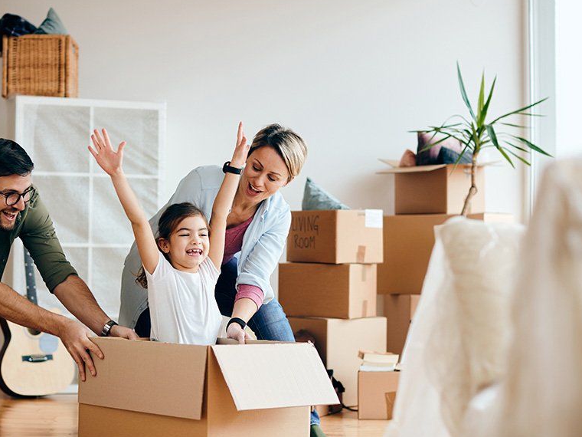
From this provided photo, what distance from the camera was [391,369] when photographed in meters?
3.31

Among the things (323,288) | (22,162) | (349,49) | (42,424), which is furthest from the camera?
(349,49)

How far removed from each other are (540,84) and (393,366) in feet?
6.65

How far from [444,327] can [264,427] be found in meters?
0.85

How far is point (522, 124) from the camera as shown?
449 cm

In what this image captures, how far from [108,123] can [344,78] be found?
4.45 ft

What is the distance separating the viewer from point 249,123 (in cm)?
425

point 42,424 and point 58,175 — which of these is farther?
point 58,175

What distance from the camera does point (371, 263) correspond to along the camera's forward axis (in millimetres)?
3663

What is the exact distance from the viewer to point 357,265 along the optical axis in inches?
141

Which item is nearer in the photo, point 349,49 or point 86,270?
point 86,270

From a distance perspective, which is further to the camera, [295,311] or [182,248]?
[295,311]

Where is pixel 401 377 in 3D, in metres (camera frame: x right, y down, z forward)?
(0.21, 0.31, 1.53)

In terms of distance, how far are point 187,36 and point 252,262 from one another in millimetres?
2077

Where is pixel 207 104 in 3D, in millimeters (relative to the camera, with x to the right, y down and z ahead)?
(-449, -609, 4215)

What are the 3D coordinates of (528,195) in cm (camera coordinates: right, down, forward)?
(132, -13, 445)

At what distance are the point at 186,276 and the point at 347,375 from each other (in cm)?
145

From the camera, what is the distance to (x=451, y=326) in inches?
52.5

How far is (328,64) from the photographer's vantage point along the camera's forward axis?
4.37 meters

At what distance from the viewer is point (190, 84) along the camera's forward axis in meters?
4.21

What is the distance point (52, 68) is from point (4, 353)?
1363 mm

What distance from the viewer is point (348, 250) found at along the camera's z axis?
356 centimetres

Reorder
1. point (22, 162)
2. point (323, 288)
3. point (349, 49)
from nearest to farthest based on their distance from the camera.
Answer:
1. point (22, 162)
2. point (323, 288)
3. point (349, 49)
